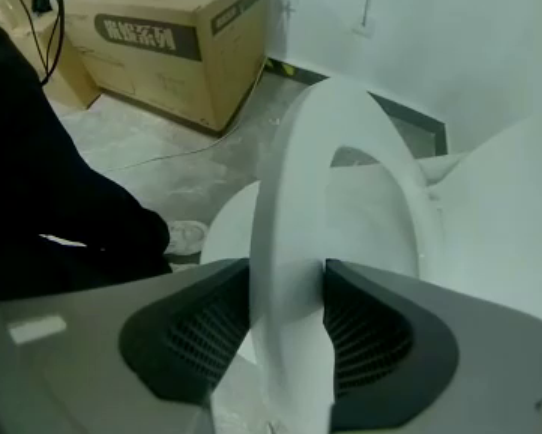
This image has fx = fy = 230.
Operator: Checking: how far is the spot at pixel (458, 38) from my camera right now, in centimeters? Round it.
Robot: 49cm
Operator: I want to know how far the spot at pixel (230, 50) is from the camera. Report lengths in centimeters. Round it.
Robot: 58cm
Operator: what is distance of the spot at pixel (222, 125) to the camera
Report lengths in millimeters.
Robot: 824mm
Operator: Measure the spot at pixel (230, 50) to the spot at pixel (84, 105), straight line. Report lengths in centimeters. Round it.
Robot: 82cm
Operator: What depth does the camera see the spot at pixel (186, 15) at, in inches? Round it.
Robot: 15in
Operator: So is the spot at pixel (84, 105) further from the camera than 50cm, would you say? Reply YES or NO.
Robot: YES
